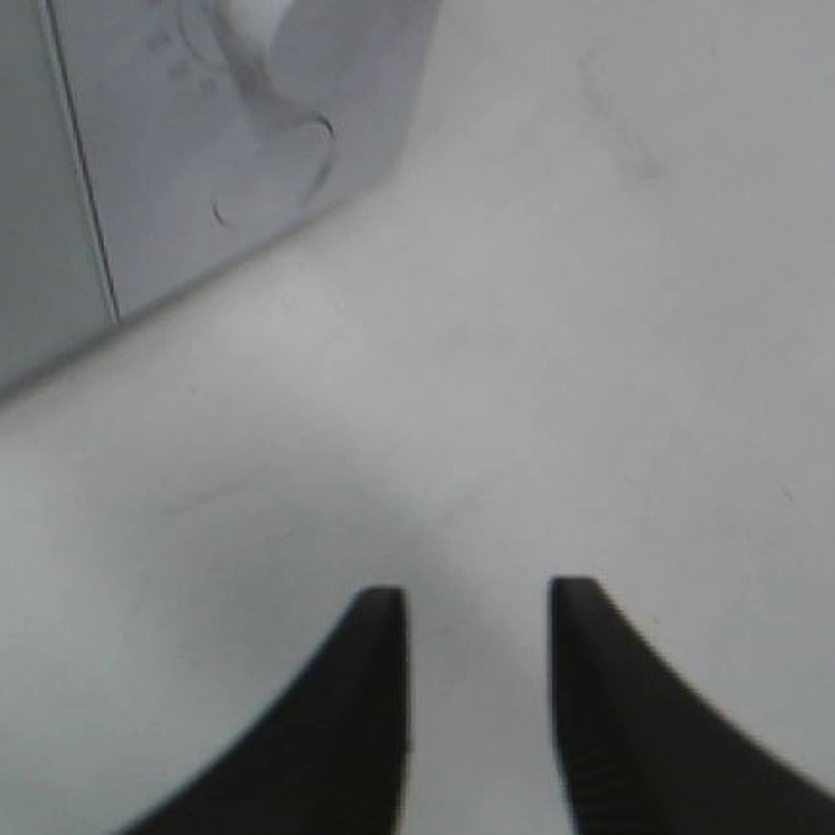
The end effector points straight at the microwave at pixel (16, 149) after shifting 86 millimeters to the left and 56 millimeters up.
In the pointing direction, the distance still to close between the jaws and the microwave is 86 millimeters.
